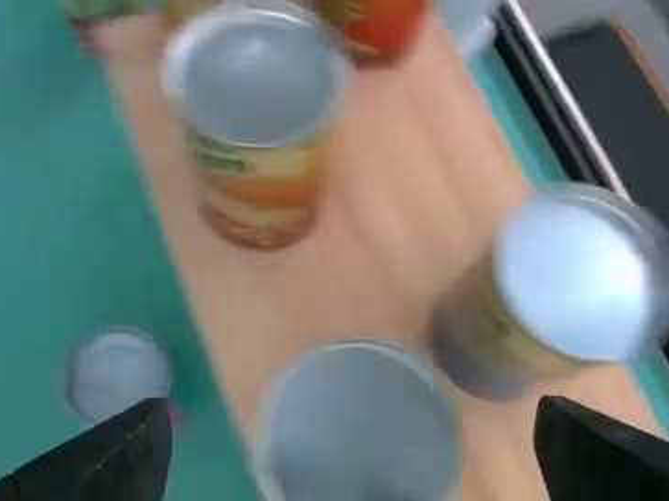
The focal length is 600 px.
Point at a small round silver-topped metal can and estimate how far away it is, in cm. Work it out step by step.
Location: (120, 369)
Edges: (66, 390), (162, 353)
Size in pixels = sqrt((162 - 66)^2 + (390 - 353)^2) = 103 px
Actual size: about 6.0 cm
Depth = focal length * actual size / size in pixels = 600 * 6.0 / 103 = 35.0 cm
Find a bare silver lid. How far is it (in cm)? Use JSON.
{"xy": [586, 260], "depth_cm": 22.0}
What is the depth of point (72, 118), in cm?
49.1
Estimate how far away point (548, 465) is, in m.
0.103
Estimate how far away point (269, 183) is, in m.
0.247
